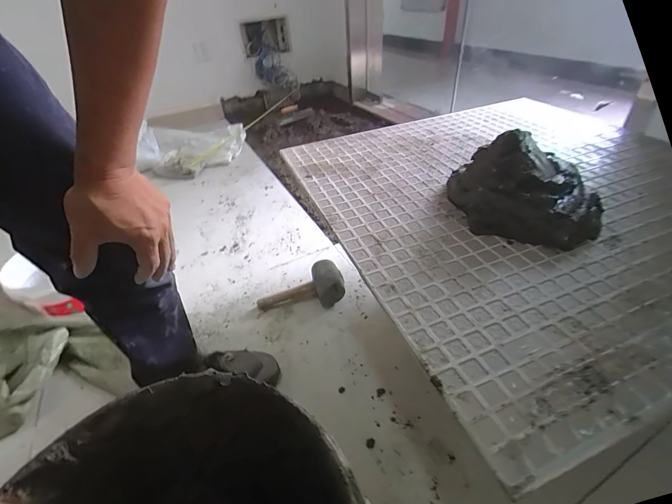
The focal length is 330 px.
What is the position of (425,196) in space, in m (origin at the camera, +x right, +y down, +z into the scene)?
(0.170, -0.106, 0.624)

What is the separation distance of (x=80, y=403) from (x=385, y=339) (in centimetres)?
69.4

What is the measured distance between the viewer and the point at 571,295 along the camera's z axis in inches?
16.47

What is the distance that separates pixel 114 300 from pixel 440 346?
17.64 inches

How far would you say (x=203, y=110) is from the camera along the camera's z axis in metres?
2.067

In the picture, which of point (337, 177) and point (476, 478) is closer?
point (476, 478)

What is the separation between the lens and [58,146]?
35.4cm

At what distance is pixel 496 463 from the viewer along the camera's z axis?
11.08 inches

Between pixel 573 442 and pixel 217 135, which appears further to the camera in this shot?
pixel 217 135

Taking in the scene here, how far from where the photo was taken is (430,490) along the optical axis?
0.548m

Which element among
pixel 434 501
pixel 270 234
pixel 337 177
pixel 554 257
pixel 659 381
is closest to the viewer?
pixel 659 381

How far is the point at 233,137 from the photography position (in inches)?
69.56

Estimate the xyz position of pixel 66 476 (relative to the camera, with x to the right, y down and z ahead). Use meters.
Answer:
(-0.249, 0.207, 0.304)

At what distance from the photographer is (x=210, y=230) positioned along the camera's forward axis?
1187 millimetres

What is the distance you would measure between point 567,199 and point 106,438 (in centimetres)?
65.4

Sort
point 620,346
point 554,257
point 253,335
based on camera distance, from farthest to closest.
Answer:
point 253,335 > point 554,257 > point 620,346

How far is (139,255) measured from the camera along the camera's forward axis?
0.384 m

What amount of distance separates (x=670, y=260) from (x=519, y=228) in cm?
20.0

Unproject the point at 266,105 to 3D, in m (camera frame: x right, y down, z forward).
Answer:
(-0.446, -0.947, 2.126)

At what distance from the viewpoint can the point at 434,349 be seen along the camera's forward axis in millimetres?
372

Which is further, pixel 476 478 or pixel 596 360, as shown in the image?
pixel 476 478

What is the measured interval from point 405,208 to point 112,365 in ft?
2.467

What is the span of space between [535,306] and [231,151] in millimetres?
1631
